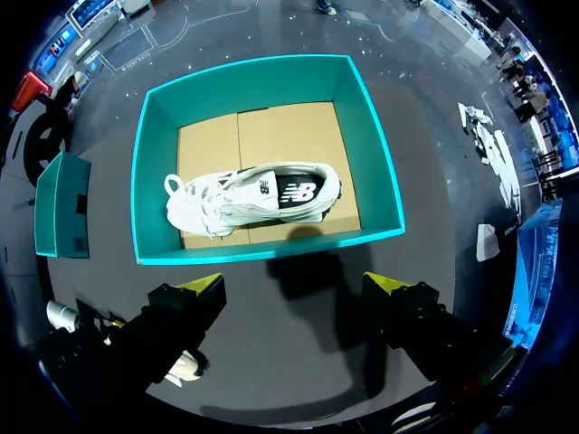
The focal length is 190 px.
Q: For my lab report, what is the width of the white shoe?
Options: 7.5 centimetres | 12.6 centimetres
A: 7.5 centimetres
